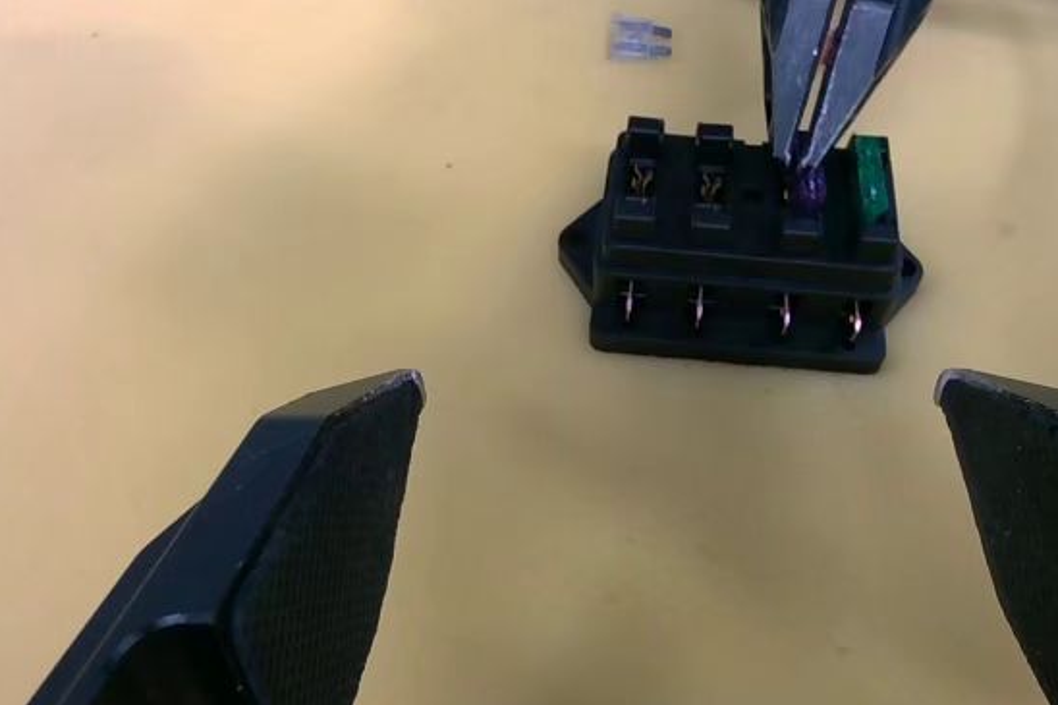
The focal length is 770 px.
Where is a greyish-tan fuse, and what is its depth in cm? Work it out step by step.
Position in the image: (643, 37)
Opposite edges: (611, 37), (670, 37)
Apparent size = 670 − 611 = 59 px
Real size ≈ 1.9 cm
Depth = focal length × real size ÷ apparent size = 770 × 1.9 ÷ 59 = 24.8 cm
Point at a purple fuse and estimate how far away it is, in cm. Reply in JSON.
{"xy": [807, 186], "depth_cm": 15.4}
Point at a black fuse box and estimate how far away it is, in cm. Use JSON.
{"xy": [736, 252], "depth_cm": 15.2}
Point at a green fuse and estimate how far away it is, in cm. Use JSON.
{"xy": [875, 182], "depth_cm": 15.3}
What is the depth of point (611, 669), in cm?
12.4
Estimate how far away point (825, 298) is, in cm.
15.5
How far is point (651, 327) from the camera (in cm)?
16.4
